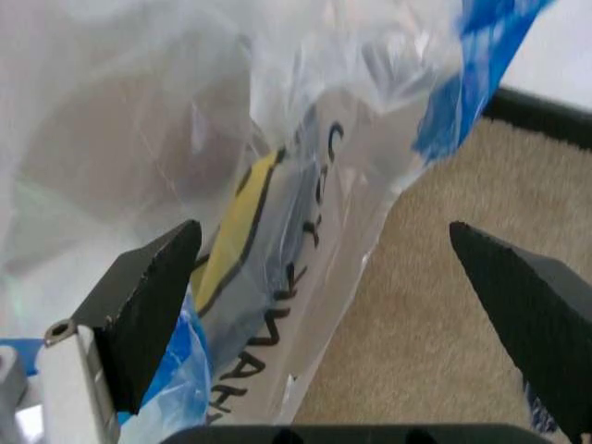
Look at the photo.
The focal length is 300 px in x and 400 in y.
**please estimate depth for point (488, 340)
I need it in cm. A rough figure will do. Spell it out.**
thirty-eight centimetres

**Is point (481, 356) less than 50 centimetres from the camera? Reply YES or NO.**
YES

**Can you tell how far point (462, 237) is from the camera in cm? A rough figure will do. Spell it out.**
eleven centimetres

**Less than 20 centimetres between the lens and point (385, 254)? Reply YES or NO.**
NO

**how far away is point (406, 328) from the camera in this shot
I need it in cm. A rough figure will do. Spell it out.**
thirty-nine centimetres

